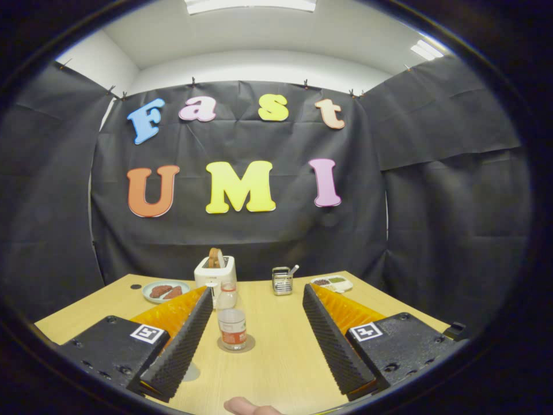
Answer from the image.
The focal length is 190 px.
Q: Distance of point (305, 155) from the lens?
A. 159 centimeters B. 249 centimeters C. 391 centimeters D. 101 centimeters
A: D. 101 centimeters
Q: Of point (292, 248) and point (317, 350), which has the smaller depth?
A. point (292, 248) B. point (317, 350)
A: B. point (317, 350)
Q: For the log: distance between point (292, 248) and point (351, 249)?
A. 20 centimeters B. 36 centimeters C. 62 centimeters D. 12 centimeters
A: B. 36 centimeters
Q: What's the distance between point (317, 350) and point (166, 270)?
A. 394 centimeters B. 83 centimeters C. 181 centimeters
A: B. 83 centimeters
